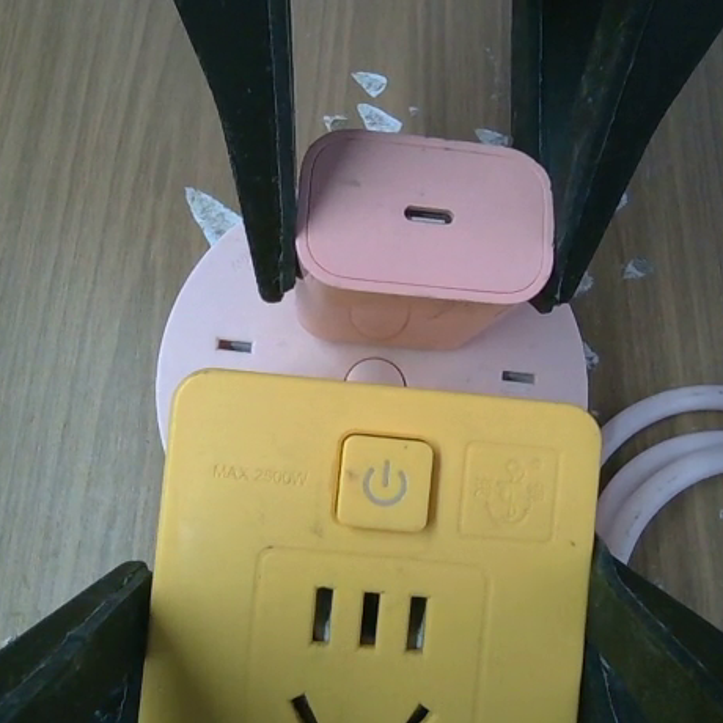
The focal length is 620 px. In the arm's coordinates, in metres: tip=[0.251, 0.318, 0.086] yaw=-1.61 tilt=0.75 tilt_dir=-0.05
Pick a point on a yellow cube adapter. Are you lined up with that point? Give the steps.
Yellow cube adapter: pixel (373, 566)
Spot straight below the gripper: (362, 590)
Error right in the image ≈ 0.002 m
Error up in the image ≈ 0.004 m
Image right, in the arm's axes = (cos(yaw), sin(yaw)) = (cos(-1.61), sin(-1.61)) = (-0.039, -0.999)
Image up, in the arm's axes = (-sin(yaw), cos(yaw)) = (0.999, -0.039)
Move = error right * image right + error up * image up = 0.002 * (-0.039, -0.999) + 0.004 * (0.999, -0.039) = (0.004, -0.002) m
Target = tip + move = (0.251, 0.318) + (0.004, -0.002) = (0.255, 0.316) m
Length of the move = sqrt(0.004^2 + (-0.002)^2) = 0.004 m
Lined up (within 0.02 m)? 0.004 < 0.02, so yes
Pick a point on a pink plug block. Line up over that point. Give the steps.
Pink plug block: pixel (425, 234)
Spot straight below the gripper: (362, 590)
Error right in the image ≈ 0.011 m
Error up in the image ≈ 0.054 m
Image right, in the arm's axes = (cos(yaw), sin(yaw)) = (cos(-1.61), sin(-1.61)) = (-0.039, -0.999)
Image up, in the arm's axes = (-sin(yaw), cos(yaw)) = (0.999, -0.039)
Move = error right * image right + error up * image up = 0.011 * (-0.039, -0.999) + 0.054 * (0.999, -0.039) = (0.054, -0.013) m
Target = tip + move = (0.251, 0.318) + (0.054, -0.013) = (0.305, 0.305) m
Length of the move = sqrt(0.054^2 + (-0.013)^2) = 0.056 m
Lined up before moving (within 0.02 m)? 0.056 >= 0.02, so no
